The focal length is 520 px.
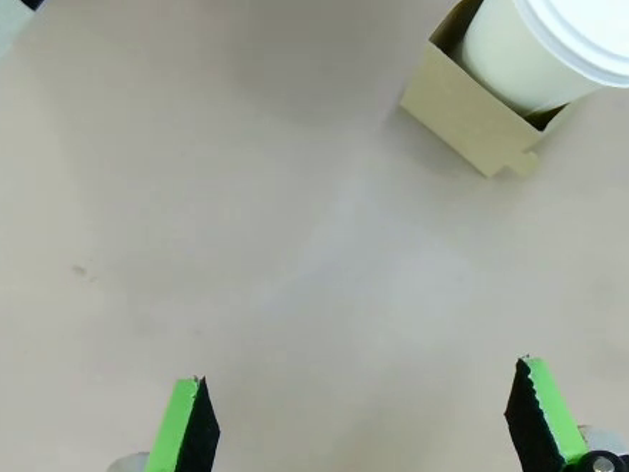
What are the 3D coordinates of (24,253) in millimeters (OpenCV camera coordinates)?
(-209, 11, 334)

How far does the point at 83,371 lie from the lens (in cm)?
32.1

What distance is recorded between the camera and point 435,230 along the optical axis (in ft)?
1.109

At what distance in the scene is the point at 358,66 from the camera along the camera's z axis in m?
0.356

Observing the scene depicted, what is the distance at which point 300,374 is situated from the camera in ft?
1.061

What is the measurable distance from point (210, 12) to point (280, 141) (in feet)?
0.395

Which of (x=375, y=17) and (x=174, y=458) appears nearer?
(x=174, y=458)

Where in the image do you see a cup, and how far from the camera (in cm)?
(574, 23), 17.3 cm

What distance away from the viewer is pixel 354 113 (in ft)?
1.148

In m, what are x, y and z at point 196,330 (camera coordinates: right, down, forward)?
(-0.077, 0.061, 0.327)

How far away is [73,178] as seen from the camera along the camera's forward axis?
1.122 ft

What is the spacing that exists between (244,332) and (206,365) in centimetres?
3.4

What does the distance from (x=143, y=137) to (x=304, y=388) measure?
0.204 m

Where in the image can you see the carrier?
[475, 99]

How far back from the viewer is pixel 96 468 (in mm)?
311

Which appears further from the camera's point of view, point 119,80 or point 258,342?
point 119,80

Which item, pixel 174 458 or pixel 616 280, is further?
pixel 616 280

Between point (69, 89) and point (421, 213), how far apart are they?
27.5 centimetres

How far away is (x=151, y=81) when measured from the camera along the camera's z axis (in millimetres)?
353
